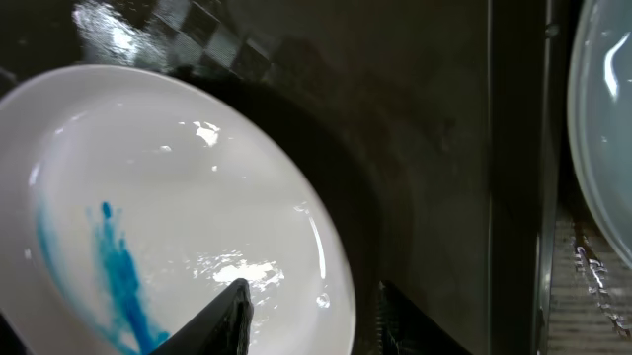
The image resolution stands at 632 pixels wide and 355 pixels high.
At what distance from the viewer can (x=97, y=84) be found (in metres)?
0.129

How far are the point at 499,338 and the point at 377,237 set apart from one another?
0.221 feet

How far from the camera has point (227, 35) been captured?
12.3 centimetres

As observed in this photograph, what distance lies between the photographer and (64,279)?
17.0 cm

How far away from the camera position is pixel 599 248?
0.381ft

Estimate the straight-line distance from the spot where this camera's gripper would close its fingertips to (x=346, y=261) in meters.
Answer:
0.043

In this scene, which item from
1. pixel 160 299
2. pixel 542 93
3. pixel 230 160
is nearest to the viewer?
pixel 542 93

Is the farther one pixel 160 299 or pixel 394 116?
pixel 160 299

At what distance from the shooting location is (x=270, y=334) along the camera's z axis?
15.5 cm

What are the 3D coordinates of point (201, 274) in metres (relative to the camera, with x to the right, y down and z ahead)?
(-0.053, 0.047, 0.152)

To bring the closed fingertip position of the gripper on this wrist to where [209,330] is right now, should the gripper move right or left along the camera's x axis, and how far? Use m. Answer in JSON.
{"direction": "left", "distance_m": 0.020}

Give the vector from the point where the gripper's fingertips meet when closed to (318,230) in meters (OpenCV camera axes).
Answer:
(0.002, -0.012, 0.038)

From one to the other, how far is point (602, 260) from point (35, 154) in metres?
0.239

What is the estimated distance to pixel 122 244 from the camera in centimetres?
15.6

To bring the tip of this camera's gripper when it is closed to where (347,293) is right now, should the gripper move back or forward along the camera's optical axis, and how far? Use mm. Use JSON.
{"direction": "forward", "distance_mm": 40}

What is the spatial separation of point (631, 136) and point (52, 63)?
224mm

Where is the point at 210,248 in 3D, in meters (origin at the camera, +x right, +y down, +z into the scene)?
(-0.047, 0.033, 0.146)

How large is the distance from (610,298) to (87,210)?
0.226 meters

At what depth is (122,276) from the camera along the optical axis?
163 mm

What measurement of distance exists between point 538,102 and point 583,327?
0.309 ft

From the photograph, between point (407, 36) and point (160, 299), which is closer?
point (407, 36)

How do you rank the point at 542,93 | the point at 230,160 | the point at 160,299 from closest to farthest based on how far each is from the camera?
the point at 542,93 < the point at 230,160 < the point at 160,299

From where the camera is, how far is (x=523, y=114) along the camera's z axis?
0.345ft

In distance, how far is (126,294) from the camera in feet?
0.546

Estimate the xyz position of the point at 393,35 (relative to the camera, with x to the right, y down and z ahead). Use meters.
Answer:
(0.028, -0.049, 0.110)

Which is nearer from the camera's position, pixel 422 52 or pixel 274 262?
pixel 422 52

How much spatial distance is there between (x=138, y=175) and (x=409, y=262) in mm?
124
